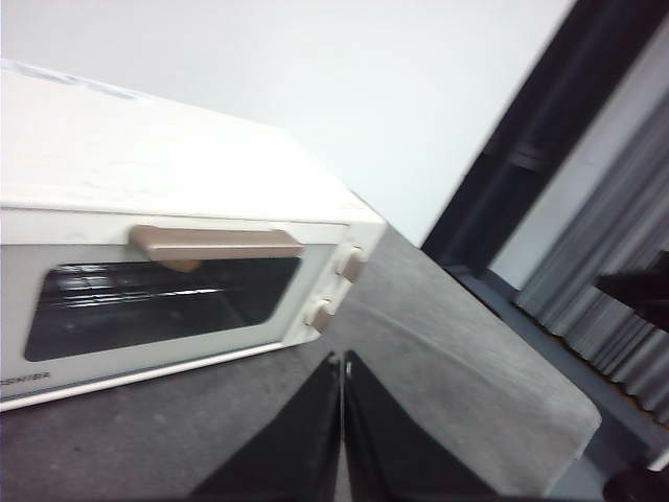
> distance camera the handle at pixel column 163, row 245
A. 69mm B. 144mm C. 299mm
C
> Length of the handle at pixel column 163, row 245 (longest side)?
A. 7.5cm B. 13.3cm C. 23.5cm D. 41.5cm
B
